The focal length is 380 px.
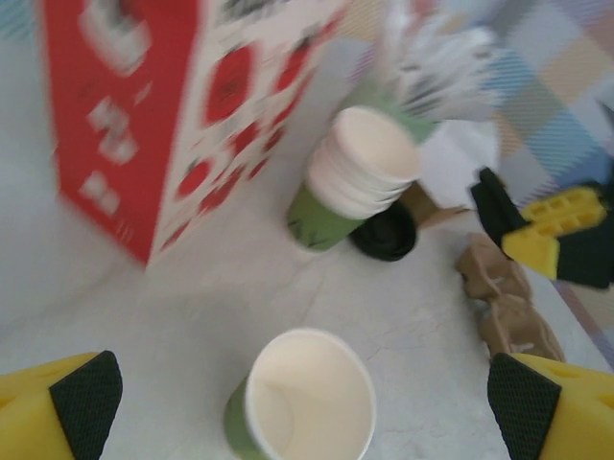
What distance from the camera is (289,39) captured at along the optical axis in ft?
0.818

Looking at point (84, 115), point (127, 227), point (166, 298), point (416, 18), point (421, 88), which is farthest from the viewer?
point (416, 18)

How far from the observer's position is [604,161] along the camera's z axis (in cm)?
61.6

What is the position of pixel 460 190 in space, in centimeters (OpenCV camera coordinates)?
(24.5, -6.3, 58.0)

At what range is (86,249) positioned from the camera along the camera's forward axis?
1.082 feet

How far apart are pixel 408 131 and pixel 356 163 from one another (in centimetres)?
12.4

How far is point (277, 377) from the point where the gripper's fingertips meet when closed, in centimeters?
24.4

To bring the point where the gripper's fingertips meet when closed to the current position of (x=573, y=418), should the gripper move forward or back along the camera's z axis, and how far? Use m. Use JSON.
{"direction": "back", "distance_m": 0.026}

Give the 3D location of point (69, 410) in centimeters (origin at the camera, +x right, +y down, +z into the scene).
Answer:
(-4.7, 3.6, 7.5)

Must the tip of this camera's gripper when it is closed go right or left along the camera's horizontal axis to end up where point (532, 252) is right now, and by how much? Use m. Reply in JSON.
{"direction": "right", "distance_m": 0.161}

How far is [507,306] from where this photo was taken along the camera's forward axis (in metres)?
0.480

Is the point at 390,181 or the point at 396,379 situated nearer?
the point at 390,181

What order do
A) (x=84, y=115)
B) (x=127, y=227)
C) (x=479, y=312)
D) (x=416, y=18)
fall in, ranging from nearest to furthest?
(x=84, y=115), (x=127, y=227), (x=416, y=18), (x=479, y=312)

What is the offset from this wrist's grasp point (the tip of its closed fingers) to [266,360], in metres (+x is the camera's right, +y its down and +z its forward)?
(-0.026, 0.057, 0.173)

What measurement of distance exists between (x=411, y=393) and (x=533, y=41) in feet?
2.195

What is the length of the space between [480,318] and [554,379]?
0.478 m

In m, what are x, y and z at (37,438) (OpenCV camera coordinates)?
(-0.047, 0.037, 0.067)

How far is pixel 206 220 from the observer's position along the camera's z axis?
15.75 inches

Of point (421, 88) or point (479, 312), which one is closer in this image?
point (421, 88)

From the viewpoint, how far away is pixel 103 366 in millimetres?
87

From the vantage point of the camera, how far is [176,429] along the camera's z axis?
286 mm

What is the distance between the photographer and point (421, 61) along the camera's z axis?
34.4 cm

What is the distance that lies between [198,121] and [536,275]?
62.2 centimetres

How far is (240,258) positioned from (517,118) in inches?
24.84

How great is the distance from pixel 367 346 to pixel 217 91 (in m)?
0.301

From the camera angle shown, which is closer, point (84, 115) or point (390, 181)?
point (84, 115)

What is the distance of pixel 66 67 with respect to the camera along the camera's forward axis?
228 mm
